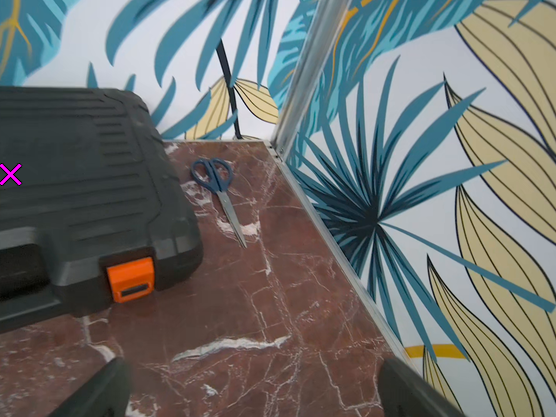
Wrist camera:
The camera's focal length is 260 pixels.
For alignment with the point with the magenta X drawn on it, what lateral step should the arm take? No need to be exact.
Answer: 225mm to the left
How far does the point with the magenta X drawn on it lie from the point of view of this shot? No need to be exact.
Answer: ~238mm
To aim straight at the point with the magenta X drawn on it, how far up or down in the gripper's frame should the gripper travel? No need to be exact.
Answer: 18mm up
